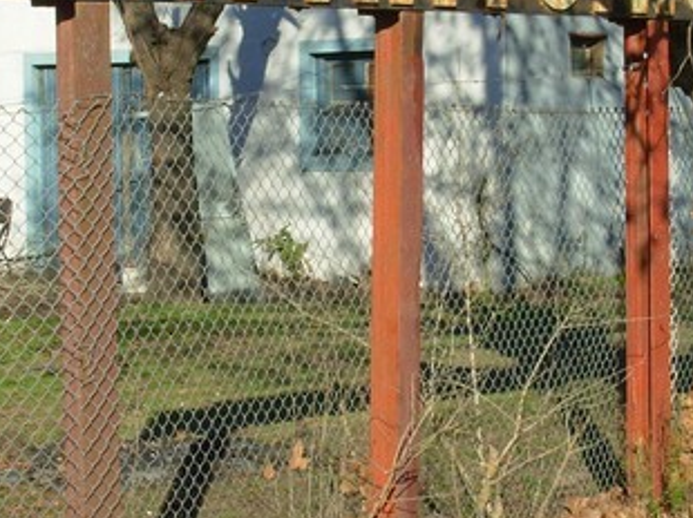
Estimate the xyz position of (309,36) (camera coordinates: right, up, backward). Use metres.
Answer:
(-0.39, 2.38, -18.11)

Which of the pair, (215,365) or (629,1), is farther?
(215,365)

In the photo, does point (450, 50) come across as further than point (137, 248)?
Yes

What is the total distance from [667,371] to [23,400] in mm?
4843

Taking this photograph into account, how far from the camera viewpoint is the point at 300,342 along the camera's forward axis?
9.15 m

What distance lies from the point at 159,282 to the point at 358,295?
1.52m

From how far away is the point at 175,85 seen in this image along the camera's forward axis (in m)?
16.8

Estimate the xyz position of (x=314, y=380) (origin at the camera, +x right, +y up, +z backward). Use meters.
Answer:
(-0.18, -0.66, -9.32)

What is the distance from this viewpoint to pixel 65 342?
5.45 m

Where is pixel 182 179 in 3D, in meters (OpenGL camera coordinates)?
(-1.20, 0.58, -12.40)

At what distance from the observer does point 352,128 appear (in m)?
14.3

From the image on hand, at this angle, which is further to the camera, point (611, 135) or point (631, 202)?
point (611, 135)

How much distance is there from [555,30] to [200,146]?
3.96m

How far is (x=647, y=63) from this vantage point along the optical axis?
7603 millimetres

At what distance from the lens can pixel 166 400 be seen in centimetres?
1041

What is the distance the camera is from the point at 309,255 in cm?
1625

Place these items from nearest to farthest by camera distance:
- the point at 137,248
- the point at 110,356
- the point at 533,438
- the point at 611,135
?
1. the point at 110,356
2. the point at 533,438
3. the point at 137,248
4. the point at 611,135

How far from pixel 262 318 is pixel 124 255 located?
0.95 meters

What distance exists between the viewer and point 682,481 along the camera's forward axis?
7438 millimetres

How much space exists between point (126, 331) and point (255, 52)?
8.11 m

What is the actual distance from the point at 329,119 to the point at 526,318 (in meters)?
6.58

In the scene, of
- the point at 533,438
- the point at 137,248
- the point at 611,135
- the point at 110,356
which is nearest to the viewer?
the point at 110,356

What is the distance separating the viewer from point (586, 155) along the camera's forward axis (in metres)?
18.1
